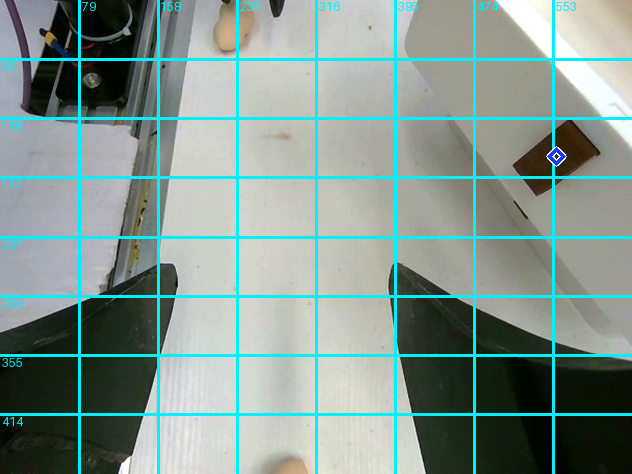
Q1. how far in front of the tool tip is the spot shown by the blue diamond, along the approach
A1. around 2.6 in

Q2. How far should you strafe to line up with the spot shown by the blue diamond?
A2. 5.0 in to the right

